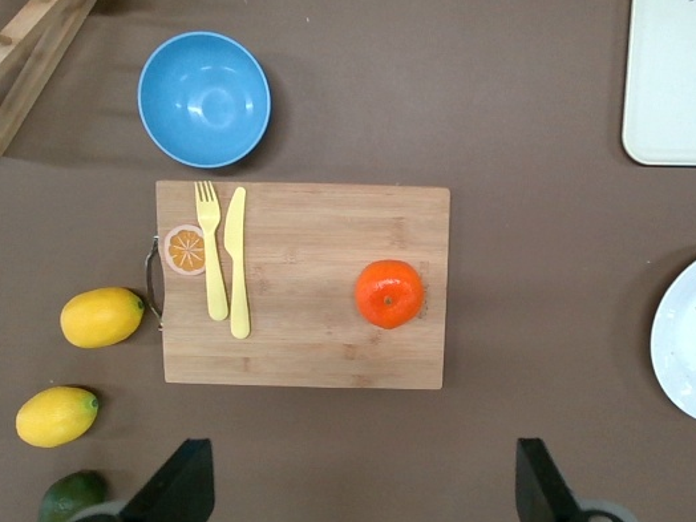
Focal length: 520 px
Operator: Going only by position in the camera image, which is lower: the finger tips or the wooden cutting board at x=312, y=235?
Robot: The finger tips.
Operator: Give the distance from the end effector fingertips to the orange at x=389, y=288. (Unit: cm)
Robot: 37.0 centimeters.
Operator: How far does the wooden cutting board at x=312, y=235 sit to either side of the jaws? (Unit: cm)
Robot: 8.7 centimeters to the left.
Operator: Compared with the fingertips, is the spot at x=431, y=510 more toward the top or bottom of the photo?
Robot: Bottom.
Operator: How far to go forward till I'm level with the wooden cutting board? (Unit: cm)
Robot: 42.2 centimeters.
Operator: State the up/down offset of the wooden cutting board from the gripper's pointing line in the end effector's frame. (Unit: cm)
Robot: 4.8 centimeters up.
